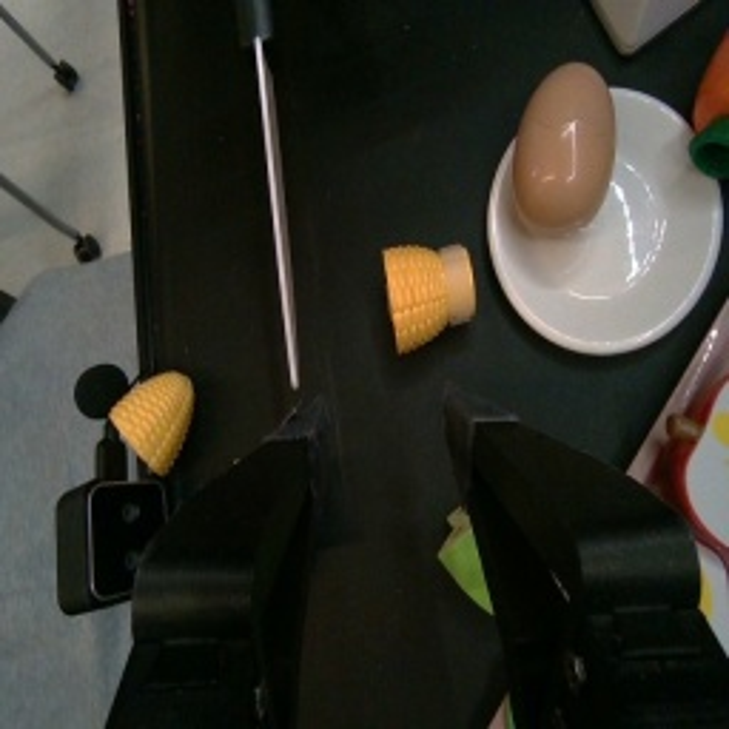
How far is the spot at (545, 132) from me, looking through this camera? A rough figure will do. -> 19 cm.
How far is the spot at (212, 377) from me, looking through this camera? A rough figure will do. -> 27 cm.
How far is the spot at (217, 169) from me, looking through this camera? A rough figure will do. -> 29 cm.
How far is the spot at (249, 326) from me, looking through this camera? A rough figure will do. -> 27 cm.
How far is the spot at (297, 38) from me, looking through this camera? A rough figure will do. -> 29 cm.
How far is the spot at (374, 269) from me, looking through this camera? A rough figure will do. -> 25 cm.
